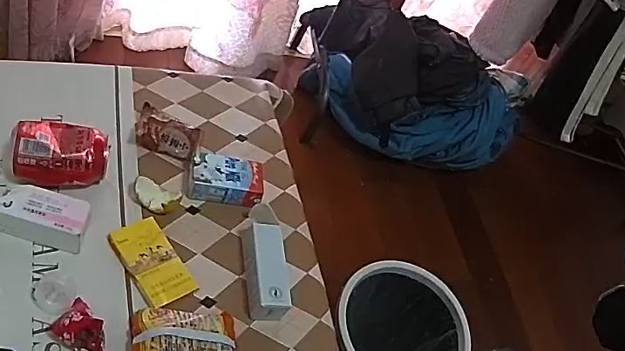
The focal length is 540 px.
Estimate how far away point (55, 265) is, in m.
0.537
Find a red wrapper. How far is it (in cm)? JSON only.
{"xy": [82, 333], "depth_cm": 47.3}
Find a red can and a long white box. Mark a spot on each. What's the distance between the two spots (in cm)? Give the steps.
Red can: pixel (58, 151), depth: about 55.9 cm
Long white box: pixel (266, 272), depth: about 56.7 cm
Gap across the image: about 26.2 cm
Depth gap = 56.7 - 55.9 = 0.8 cm
Straight-line distance = sqrt(gap across the image^2 + depth gap^2) = sqrt(26.2^2 + 0.8^2) = 26.2 cm
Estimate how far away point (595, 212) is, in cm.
166.9
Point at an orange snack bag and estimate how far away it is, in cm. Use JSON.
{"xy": [186, 345], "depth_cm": 49.3}
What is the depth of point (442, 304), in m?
0.888
